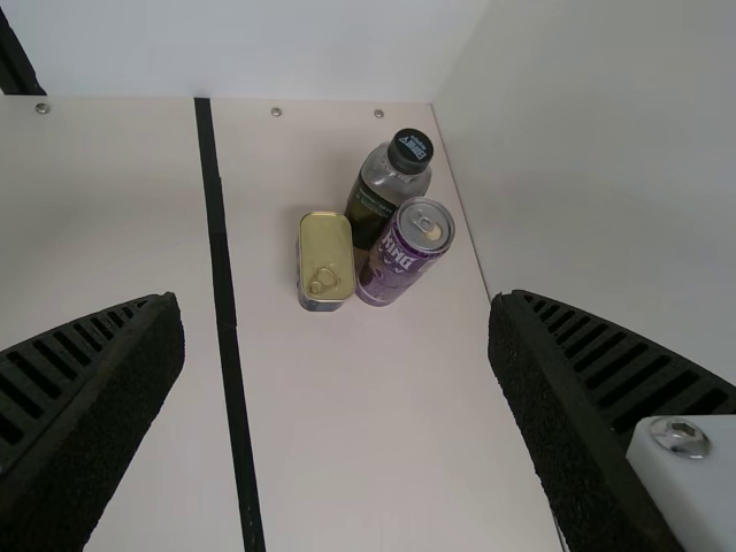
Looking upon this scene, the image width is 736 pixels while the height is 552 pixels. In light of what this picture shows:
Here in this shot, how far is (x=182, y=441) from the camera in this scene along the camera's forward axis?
1.356ft

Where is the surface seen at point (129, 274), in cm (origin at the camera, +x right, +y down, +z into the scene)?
(-24.3, -0.1, 45.5)

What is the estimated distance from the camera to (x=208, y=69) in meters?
0.518

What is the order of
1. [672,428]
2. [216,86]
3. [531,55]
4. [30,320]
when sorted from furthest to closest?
[216,86], [531,55], [30,320], [672,428]

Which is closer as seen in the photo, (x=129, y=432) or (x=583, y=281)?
(x=129, y=432)

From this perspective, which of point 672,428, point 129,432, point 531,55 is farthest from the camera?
point 531,55

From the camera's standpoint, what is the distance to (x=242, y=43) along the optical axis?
0.496 metres

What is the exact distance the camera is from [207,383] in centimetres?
43.8

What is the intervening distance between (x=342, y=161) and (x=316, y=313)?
20.5cm

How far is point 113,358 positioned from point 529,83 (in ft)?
1.593

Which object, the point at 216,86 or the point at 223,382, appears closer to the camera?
the point at 223,382

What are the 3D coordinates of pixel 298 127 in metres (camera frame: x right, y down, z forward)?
(-0.090, -0.190, 0.577)

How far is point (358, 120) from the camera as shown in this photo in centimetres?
60.8

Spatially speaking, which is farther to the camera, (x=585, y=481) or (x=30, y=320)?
(x=30, y=320)

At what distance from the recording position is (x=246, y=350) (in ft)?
1.508

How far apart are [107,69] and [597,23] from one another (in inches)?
19.39

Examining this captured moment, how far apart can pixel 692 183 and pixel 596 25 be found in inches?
6.46

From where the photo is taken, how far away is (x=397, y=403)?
482mm

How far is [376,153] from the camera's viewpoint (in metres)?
0.434

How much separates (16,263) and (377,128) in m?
0.438

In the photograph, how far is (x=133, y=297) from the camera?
0.451 metres

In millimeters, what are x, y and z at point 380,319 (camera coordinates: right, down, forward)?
(13, 49, 512)

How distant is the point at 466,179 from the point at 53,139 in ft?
1.579
